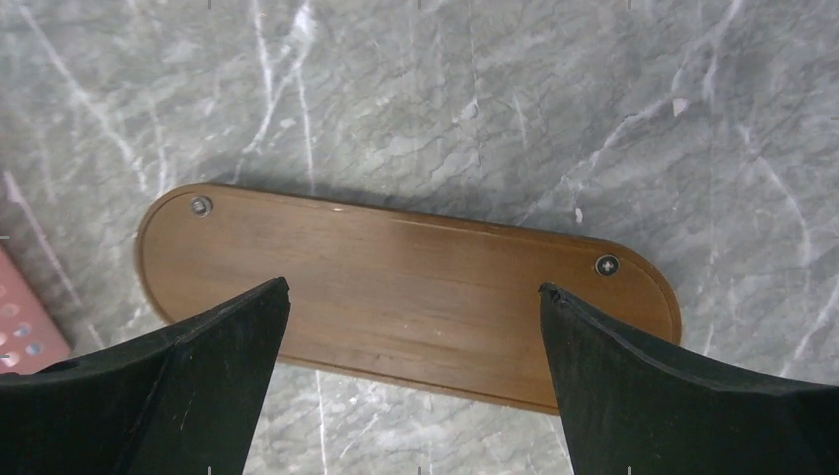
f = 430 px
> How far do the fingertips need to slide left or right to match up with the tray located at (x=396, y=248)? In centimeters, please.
1.1 centimeters left.
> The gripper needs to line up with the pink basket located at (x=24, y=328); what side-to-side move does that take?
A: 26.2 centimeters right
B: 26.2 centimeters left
B: 26.2 centimeters left
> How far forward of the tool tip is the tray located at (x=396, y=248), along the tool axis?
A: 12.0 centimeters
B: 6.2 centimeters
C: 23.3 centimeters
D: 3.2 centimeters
B: 6.2 centimeters
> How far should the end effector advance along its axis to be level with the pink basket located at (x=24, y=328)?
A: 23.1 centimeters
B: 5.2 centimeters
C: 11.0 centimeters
B: 5.2 centimeters
